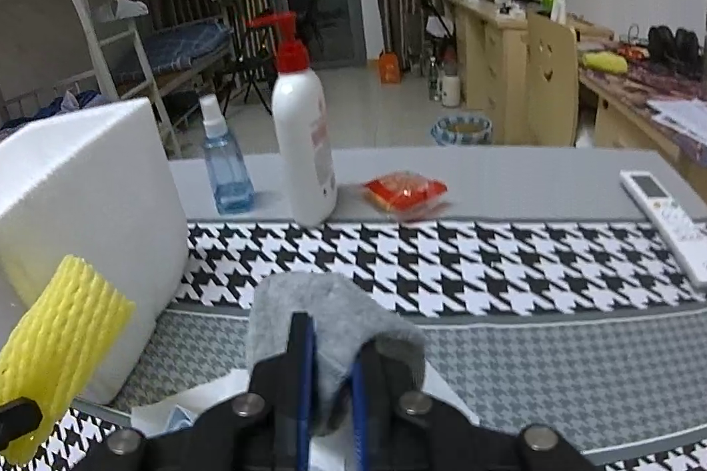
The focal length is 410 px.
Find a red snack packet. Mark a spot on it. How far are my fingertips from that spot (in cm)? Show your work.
Where the fingertips would meet: pixel (333, 332), depth ≈ 12.9 cm
Red snack packet: pixel (404, 192), depth ≈ 38.7 cm
Forward = object depth - fingertip depth = 38.7 - 12.9 = 25.8 cm
Right of the fingertips ≈ 7.0 cm
Down from the fingertips ≈ -6.2 cm
Distance = √(forward² + right² + down²) = √(25.8² + 7.0² + (-6.2)²) = 27.4 cm
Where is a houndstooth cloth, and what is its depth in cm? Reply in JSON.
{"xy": [495, 265], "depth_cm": 32.0}
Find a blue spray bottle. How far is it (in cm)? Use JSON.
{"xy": [225, 165], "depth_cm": 41.2}
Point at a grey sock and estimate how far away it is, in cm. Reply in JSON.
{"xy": [322, 320], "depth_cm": 11.5}
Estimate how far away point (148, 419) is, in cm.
23.5
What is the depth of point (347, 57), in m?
3.805
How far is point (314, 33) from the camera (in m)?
3.712
